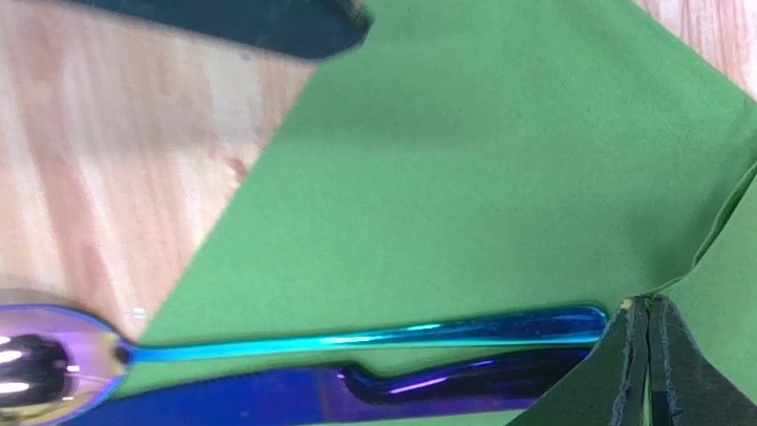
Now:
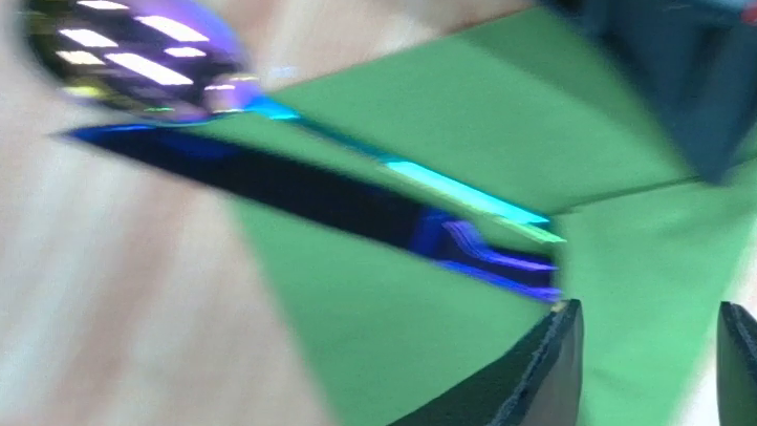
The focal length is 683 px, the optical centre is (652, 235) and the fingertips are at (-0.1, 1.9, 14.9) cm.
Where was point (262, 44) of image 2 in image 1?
[110, 300]
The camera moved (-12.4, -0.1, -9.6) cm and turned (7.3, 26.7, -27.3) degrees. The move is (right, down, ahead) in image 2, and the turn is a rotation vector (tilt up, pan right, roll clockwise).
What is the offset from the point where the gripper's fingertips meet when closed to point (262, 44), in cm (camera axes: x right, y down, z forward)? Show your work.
In image 1: (110, 300)
Lens distortion: small
Without the rotation = (110, 300) rotated by (-7.3, -26.7, 27.3) degrees = (-750, -111)
Shift in x = -750 - 262 = -1012 px
Pixels from centre = -750 - 652 = -1402 px
Depth = (focal length * move right - pixels from centre * move ahead) / shift = (683 * (-12.4) - (-1402) * (-9.6)) / (-1012) = (-8469.2 - 13459.2) / (-1012) = -21928.4 / (-1012) = 21.7 cm
Right of the camera = (x - centre x) * depth / focal length = (262 - 652) * 21.7 / 683 = -12.4 cm
Down from the camera = (y - centre y) * depth / focal length = (44 - 235) * 21.7 / 683 = -6.1 cm
Offset = (right, down, depth) - fingertips = (-12.4, -6.1, 21.7) - (-0.1, 1.9, 14.9) = (-12.3, -8.0, 6.8) cm
If I closed now, would that point be between the fingertips? no
